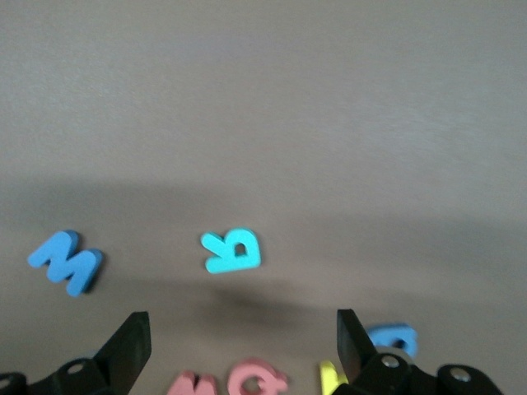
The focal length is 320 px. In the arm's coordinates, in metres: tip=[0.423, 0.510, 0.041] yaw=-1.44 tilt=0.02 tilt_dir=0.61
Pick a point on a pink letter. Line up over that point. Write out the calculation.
Pink letter: at (272, 380)
Going straight down, the gripper lands at: (249, 282)
Gap right in the picture: about 0.015 m
Gap up in the picture: about -0.064 m
Picture right, in the arm's axes = (cos(yaw), sin(yaw)) = (cos(-1.44), sin(-1.44)) = (0.130, -0.991)
Picture up, in the arm's axes = (-sin(yaw), cos(yaw)) = (0.991, 0.130)
Move = gap right * picture right + gap up * picture up = 0.015 * (0.130, -0.991) + (-0.064) * (0.991, 0.130) = (-0.061, -0.023) m
Target = tip + move = (0.423, 0.510) + (-0.061, -0.023) = (0.362, 0.487) m
Distance to move = sqrt((-0.061)^2 + (-0.023)^2) = 0.065 m
Lined up before the move (within 0.02 m)? 0.065 >= 0.02, so no
